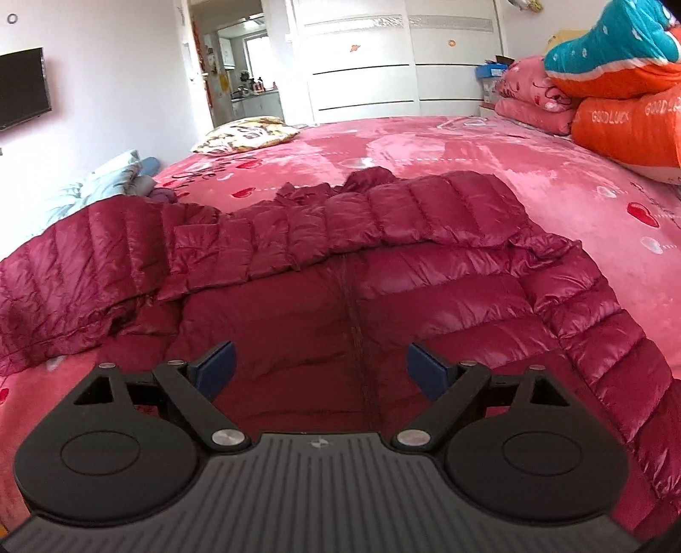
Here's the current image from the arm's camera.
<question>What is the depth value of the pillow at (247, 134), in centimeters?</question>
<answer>93.8</answer>
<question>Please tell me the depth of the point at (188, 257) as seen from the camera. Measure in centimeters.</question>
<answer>28.0</answer>
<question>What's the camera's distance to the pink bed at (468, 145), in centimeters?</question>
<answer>66.7</answer>
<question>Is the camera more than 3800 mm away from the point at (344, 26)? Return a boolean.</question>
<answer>false</answer>
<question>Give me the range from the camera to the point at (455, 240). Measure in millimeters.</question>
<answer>263</answer>
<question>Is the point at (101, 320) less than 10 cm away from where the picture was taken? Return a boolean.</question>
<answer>false</answer>
